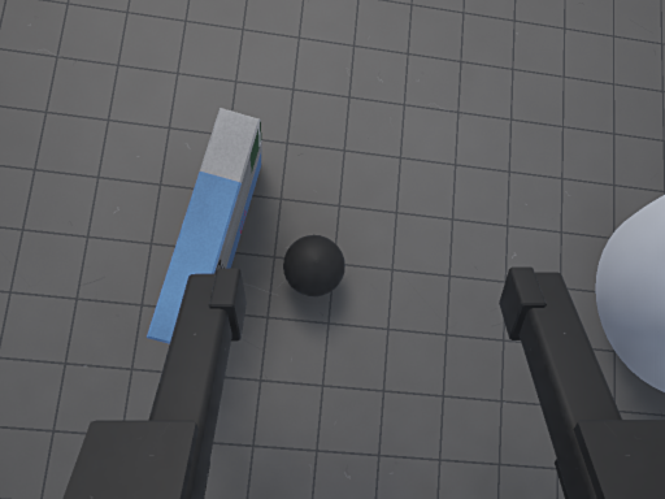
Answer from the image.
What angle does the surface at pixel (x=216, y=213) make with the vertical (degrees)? 90
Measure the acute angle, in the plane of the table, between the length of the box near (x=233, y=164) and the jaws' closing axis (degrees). 75
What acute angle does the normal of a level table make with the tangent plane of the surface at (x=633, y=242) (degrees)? 5
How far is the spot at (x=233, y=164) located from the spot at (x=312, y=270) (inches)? 2.0
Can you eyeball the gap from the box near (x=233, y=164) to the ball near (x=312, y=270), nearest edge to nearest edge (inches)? 0.8
